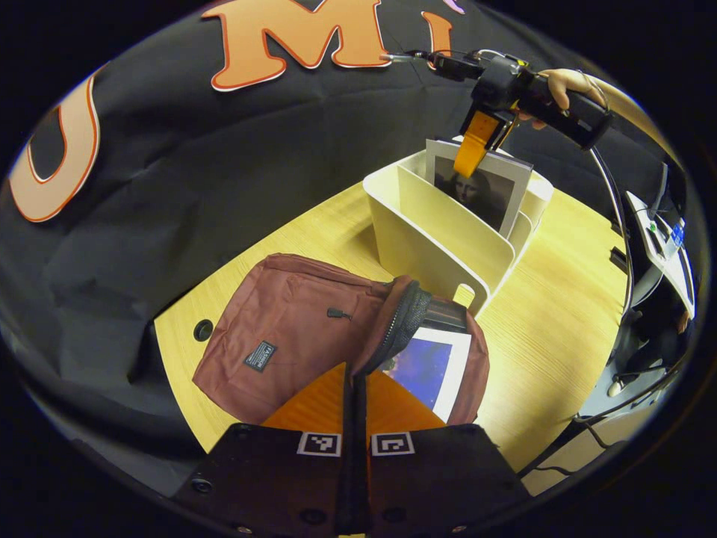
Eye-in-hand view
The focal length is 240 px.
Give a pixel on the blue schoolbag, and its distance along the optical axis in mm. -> blue schoolbag not found
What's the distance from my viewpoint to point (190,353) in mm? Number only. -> 380
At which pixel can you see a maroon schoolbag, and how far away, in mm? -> (287,329), 330 millimetres
